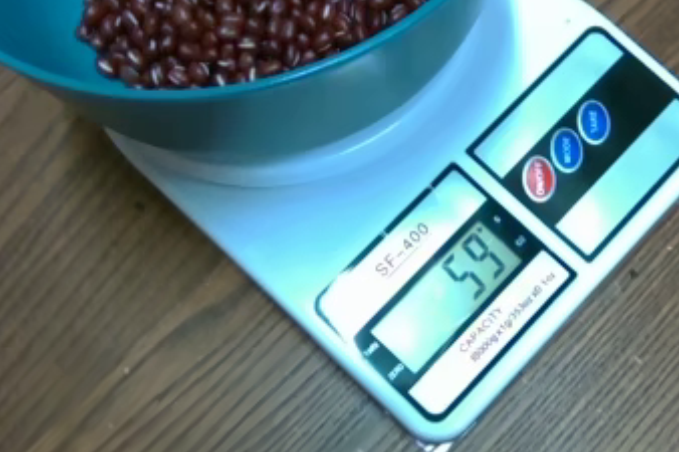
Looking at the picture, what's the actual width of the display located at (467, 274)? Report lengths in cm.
2.0 cm
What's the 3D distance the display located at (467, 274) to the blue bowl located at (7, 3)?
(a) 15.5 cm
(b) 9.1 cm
a
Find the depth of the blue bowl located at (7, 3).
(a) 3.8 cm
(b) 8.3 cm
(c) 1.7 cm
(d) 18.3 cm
d
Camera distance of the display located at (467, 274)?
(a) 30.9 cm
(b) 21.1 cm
b
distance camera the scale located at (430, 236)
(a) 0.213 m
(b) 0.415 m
a
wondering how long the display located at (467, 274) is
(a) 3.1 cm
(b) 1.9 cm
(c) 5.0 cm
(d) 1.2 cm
c
